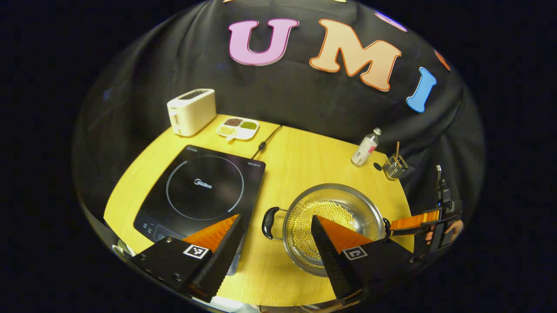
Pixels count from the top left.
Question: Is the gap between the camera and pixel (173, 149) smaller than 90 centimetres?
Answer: Yes.

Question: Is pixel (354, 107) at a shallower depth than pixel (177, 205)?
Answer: No.

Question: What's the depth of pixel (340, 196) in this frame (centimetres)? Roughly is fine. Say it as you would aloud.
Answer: Thirty-two centimetres.

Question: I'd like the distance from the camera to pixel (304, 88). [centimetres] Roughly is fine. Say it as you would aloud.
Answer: Forty-six centimetres.

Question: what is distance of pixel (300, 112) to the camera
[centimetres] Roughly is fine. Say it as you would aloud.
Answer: Fifty-five centimetres.

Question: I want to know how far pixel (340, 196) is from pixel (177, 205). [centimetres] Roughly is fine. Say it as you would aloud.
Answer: Thirty-eight centimetres.

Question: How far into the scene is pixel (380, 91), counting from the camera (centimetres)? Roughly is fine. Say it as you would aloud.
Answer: Thirty-eight centimetres.

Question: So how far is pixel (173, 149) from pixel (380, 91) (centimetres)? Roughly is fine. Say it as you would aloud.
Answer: Eighty-four centimetres.

